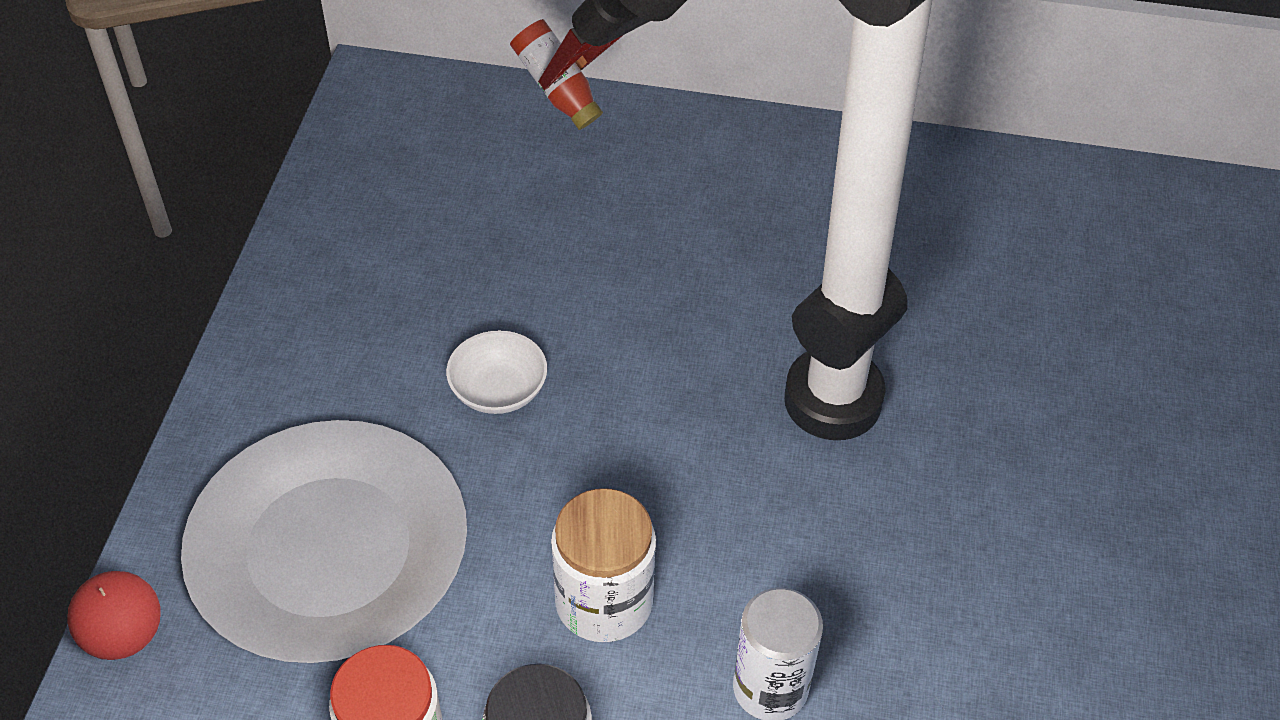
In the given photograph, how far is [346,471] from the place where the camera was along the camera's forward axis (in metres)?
1.462

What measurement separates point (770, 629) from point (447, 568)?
318 mm

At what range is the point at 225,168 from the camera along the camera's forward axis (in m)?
2.604

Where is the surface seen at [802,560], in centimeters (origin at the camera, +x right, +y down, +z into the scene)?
(15.1, 18.6, 141.6)

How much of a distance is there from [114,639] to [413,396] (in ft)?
1.233

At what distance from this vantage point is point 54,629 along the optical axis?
6.754ft

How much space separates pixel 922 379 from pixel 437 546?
517 millimetres

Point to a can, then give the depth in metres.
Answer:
(776, 653), 1.222 metres

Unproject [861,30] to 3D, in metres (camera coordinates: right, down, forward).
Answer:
(0.167, -0.248, 1.149)

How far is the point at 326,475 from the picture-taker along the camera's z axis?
1.460 meters

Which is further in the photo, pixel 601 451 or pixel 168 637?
pixel 601 451

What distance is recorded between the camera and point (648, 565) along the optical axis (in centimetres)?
129.3

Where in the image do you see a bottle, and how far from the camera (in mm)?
(567, 85), 1496 mm

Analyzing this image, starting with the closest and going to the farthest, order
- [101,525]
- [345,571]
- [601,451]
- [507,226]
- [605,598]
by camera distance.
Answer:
1. [605,598]
2. [345,571]
3. [601,451]
4. [507,226]
5. [101,525]

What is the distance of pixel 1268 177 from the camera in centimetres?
173.6

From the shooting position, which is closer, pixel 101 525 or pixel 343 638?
pixel 343 638

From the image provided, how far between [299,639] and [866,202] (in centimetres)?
62.0

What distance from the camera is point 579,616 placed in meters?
1.328

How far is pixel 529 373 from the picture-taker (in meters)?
1.535
